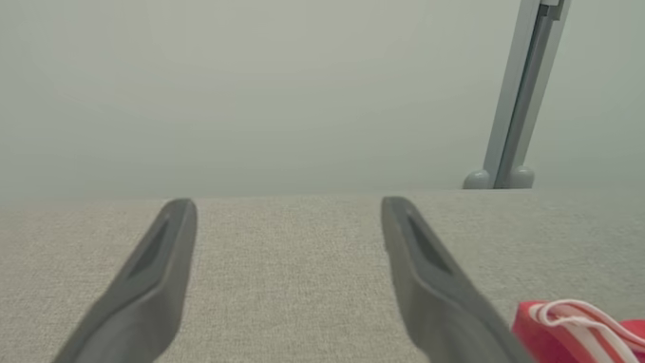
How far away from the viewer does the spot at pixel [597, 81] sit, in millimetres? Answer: 698 mm
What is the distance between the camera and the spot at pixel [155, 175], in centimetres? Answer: 64.9 cm
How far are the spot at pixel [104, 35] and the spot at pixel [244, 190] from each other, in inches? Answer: 11.0 in
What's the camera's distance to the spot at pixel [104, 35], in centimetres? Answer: 55.3 cm
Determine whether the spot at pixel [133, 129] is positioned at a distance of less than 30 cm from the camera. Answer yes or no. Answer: no
